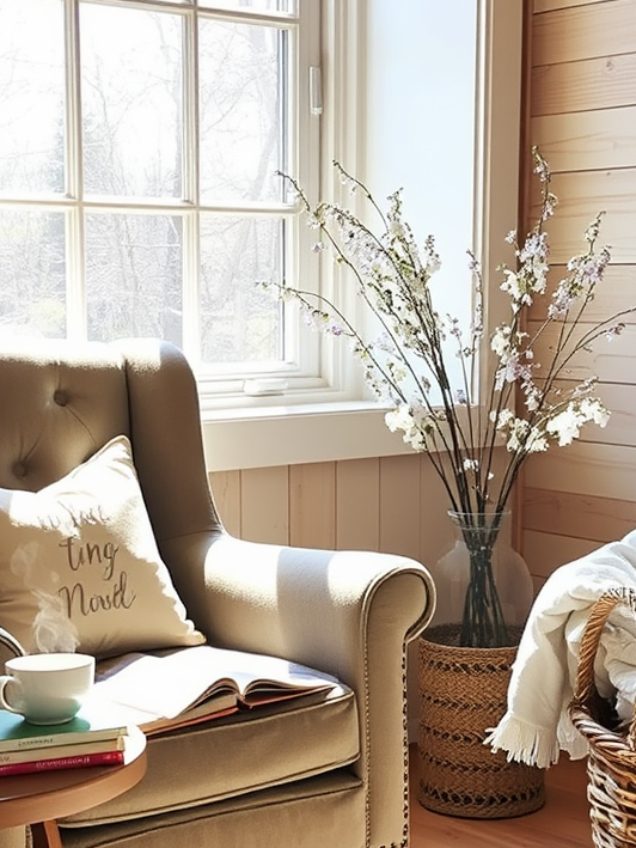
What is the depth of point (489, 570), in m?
3.080
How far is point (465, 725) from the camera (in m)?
3.037
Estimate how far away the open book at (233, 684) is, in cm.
218.8
